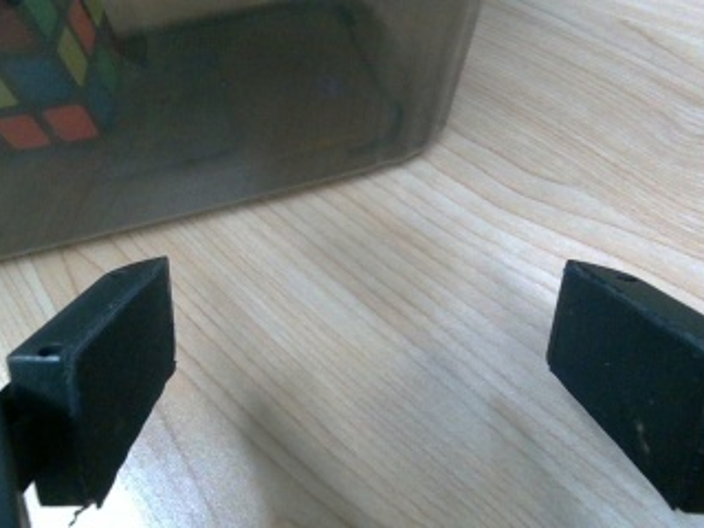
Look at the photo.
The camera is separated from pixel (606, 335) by 8 cm.
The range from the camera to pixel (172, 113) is 12 cm.
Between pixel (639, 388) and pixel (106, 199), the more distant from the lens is pixel (106, 199).
